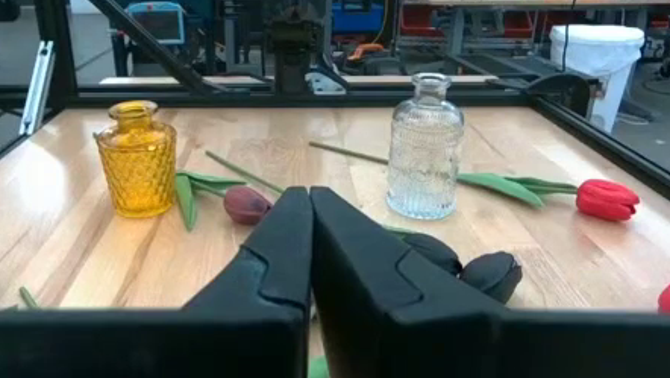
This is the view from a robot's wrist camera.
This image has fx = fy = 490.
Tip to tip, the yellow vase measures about 4 inches.
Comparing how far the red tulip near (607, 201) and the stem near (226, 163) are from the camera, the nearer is the red tulip.
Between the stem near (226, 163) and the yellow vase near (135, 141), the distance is 6 inches.
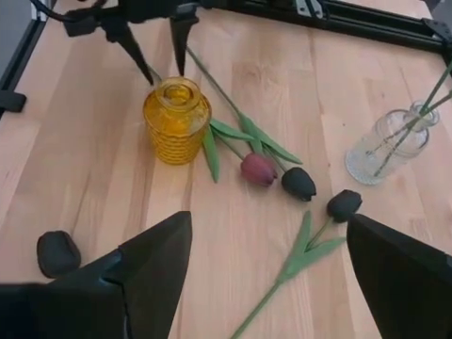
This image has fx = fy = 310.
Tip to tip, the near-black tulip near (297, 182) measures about 2 inches.
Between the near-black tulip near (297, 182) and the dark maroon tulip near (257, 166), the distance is 2 inches.
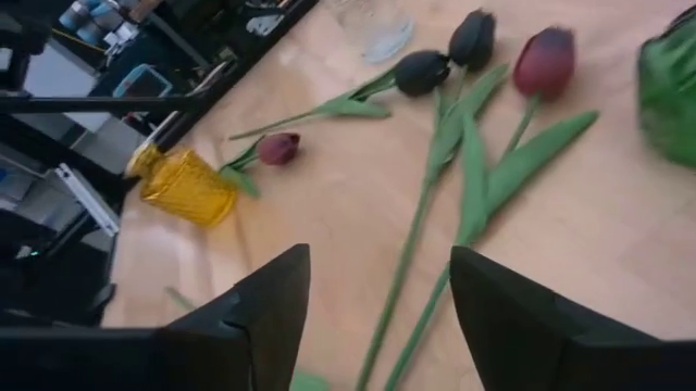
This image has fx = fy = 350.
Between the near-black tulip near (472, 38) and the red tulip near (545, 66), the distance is 3 inches.
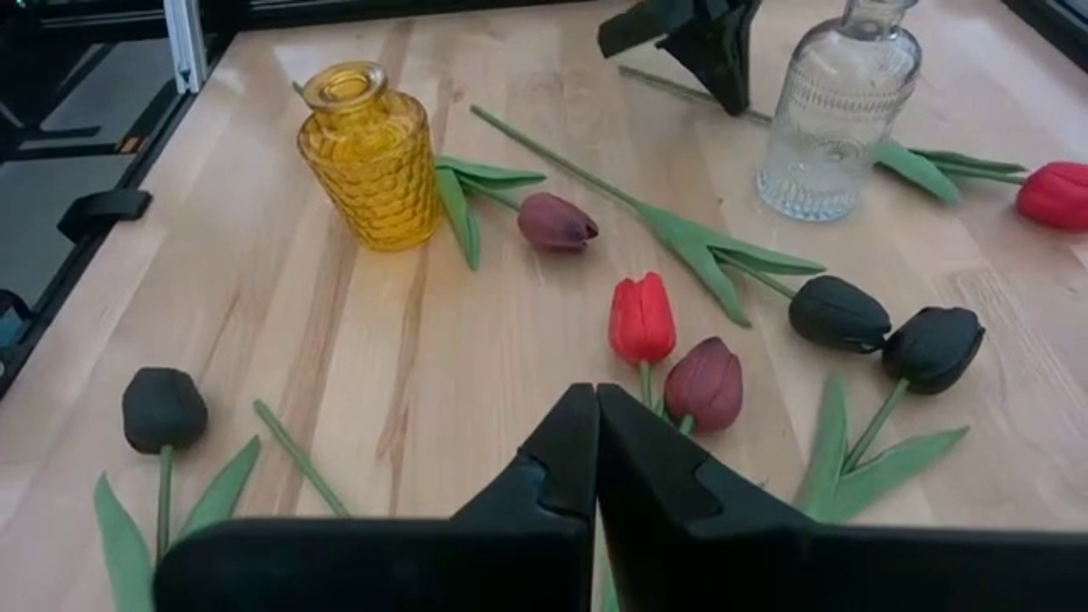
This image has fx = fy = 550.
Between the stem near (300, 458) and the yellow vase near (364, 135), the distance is 7 inches.
